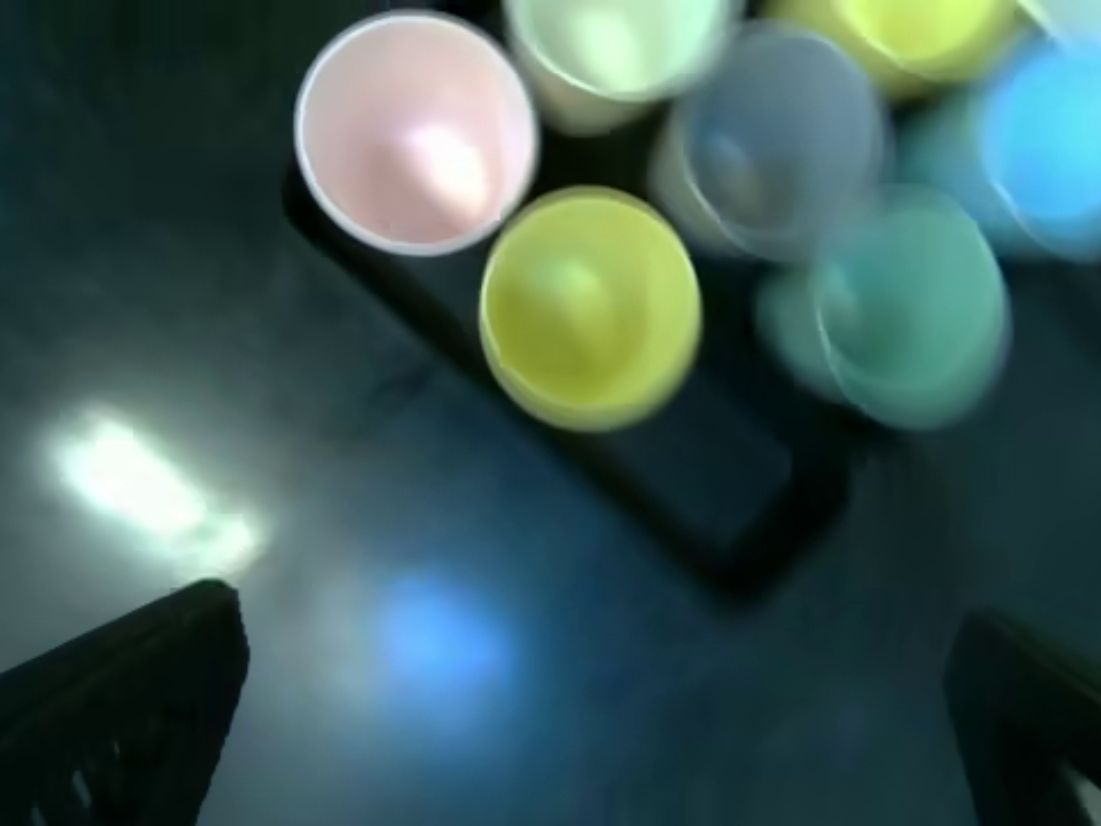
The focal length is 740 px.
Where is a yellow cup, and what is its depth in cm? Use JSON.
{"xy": [590, 308], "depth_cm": 29.4}
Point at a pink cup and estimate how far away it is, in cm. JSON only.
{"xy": [414, 131], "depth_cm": 28.3}
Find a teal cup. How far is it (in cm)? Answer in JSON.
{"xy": [907, 299], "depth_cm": 30.6}
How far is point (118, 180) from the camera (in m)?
0.309
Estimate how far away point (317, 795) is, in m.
0.333
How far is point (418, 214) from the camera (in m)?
0.284
